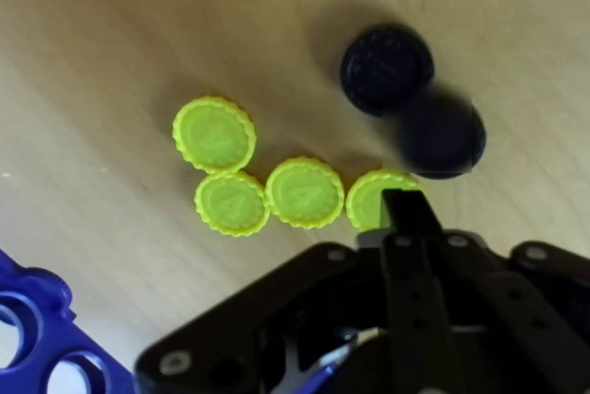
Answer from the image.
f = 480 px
Operator: After the yellow circle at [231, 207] and the black disc at [387, 70] trade places, the black disc at [387, 70] ends up on which side of where it started in the image, right or left?
Robot: left
Operator: If someone viewed this photo upside down, would the yellow disc at [214, 132] look higher than the yellow circle to them?
Robot: no
Operator: Is pulling the black disc at [387, 70] to the left in the photo a way to move it away from the yellow circle?
Robot: no
